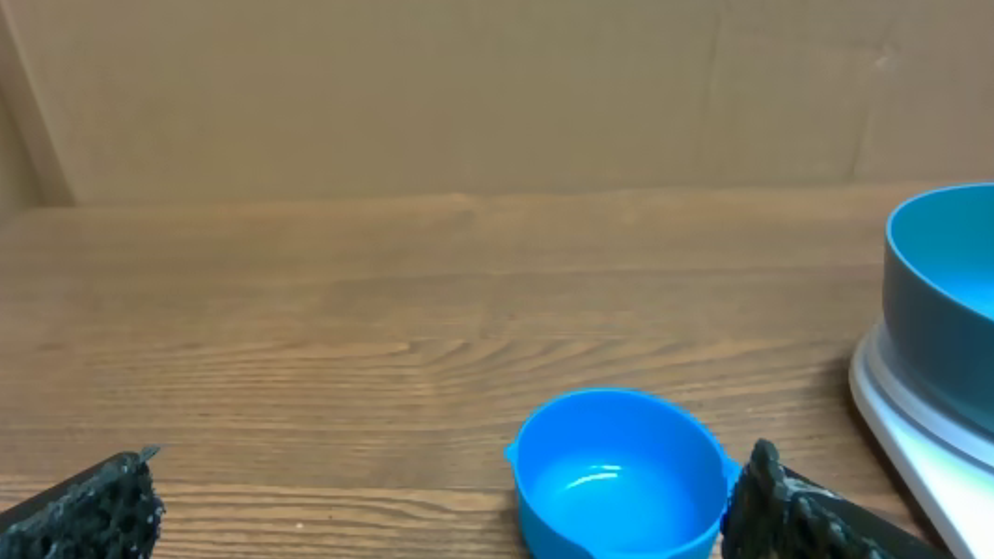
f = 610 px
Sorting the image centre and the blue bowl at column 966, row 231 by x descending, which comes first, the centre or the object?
the object
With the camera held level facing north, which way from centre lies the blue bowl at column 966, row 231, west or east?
east
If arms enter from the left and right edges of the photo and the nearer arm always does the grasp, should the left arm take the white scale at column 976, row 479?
no
